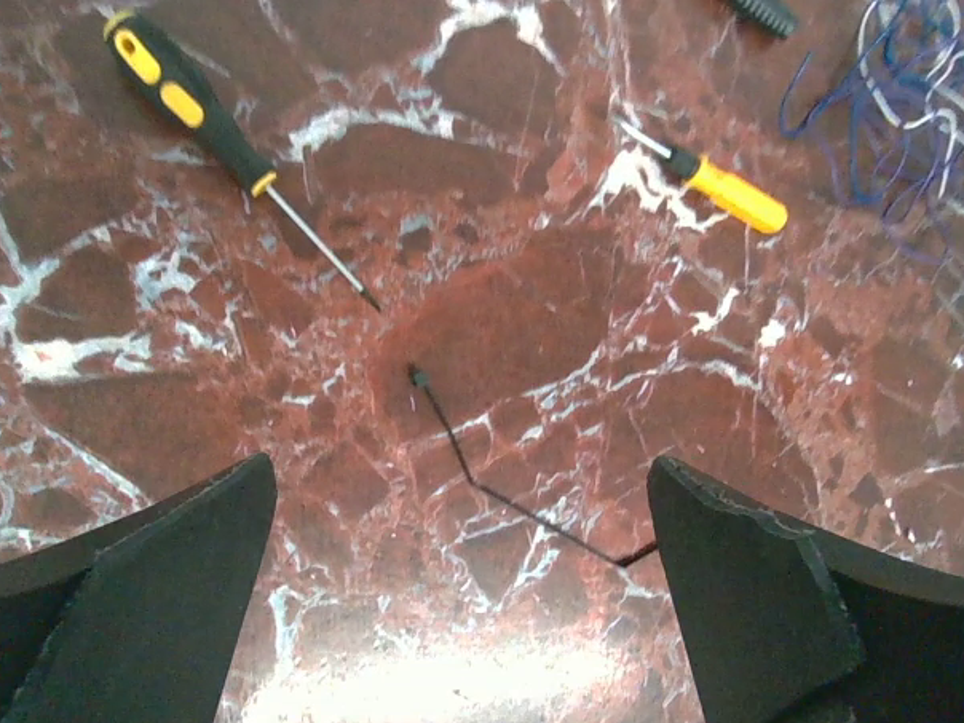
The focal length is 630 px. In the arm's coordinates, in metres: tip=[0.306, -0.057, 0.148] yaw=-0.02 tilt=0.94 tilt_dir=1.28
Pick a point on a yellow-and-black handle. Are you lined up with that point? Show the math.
Yellow-and-black handle: at (154, 63)
Spot straight below the gripper: (338, 426)
Offset right in the picture ≈ -0.079 m
Offset up in the picture ≈ 0.149 m
Picture right, in the arm's axes = (cos(yaw), sin(yaw)) = (cos(-0.02), sin(-0.02)) = (1.000, -0.020)
Picture up, in the arm's axes = (-sin(yaw), cos(yaw)) = (0.020, 1.000)
Move = offset right × picture right + offset up × picture up = -0.079 × (1.000, -0.020) + 0.149 × (0.020, 1.000) = (-0.076, 0.151) m
Goal = tip + move = (0.306, -0.057) + (-0.076, 0.151) = (0.230, 0.094) m
Length of the move = √((-0.076)² + 0.151²) = 0.169 m
Lined up (within 0.02 m)? 0.169 ≥ 0.02, so no
